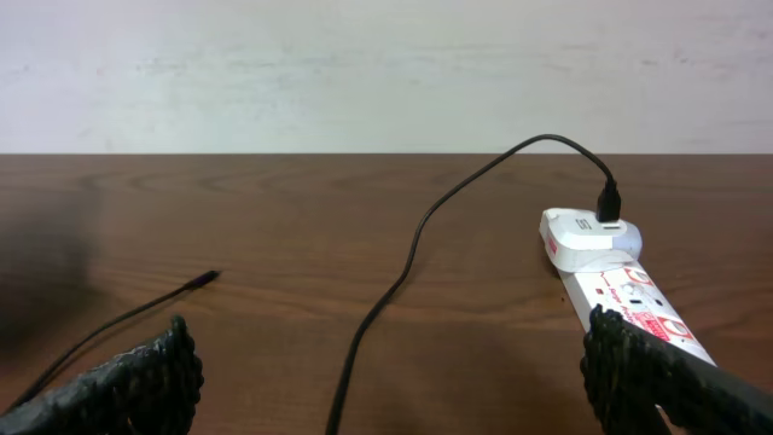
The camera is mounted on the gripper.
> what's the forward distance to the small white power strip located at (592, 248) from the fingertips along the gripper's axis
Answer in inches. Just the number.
7.9
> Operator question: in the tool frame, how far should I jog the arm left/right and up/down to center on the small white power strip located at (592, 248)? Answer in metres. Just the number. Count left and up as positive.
-0.165, -0.081
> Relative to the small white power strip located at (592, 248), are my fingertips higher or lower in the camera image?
lower
